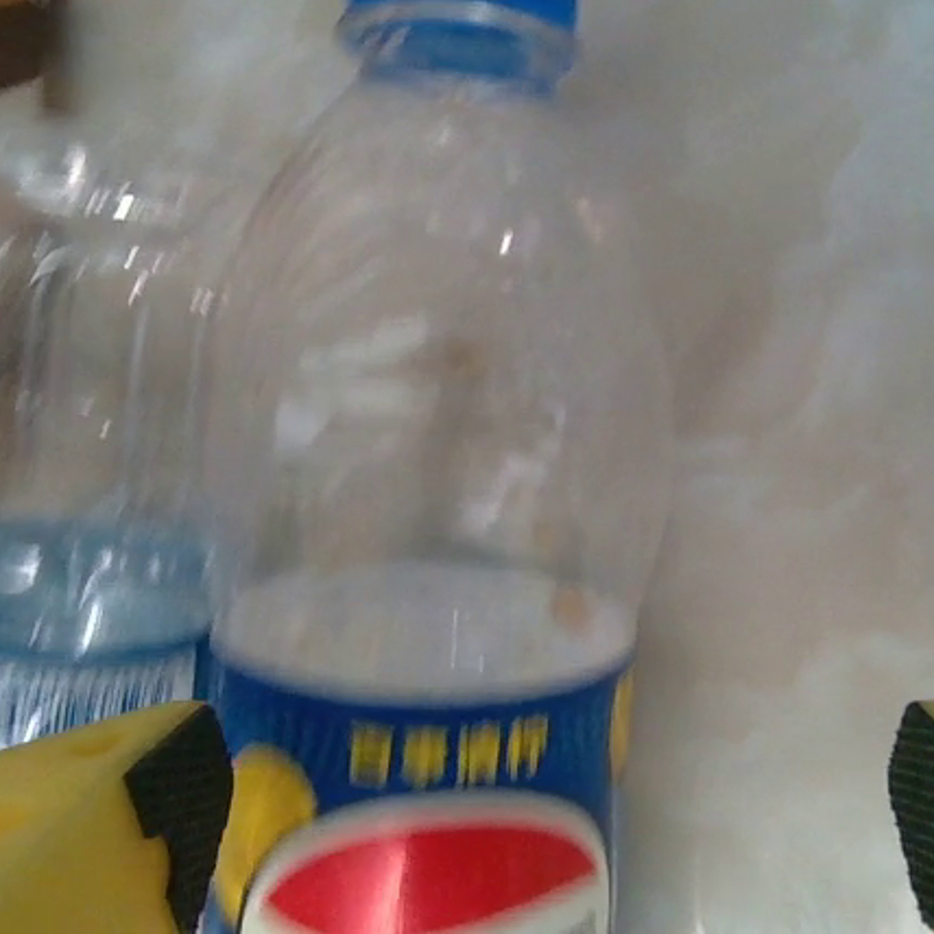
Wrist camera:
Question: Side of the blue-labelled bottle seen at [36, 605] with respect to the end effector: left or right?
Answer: Easy: left.

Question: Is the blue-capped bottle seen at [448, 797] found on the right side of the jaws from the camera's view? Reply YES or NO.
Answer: NO

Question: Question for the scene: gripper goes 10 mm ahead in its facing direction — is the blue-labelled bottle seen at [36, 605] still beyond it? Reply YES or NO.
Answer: YES

